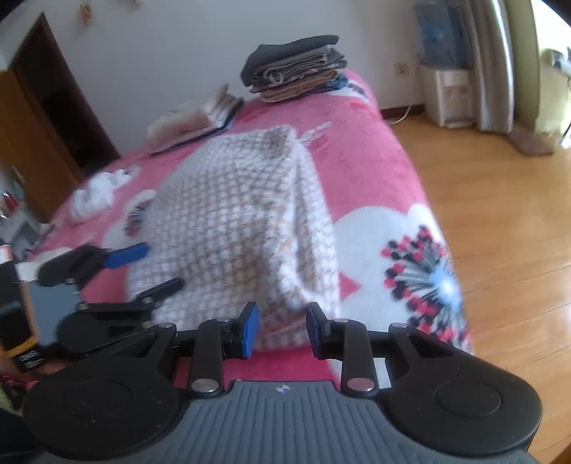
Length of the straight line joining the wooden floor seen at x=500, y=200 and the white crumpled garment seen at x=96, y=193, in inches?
54.4 in.
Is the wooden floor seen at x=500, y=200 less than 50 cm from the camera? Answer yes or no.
No.
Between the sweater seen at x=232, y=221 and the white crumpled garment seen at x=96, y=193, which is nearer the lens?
The sweater.
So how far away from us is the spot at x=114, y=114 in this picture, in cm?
153.2 cm.
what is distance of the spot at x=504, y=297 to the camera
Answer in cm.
55.1 cm.
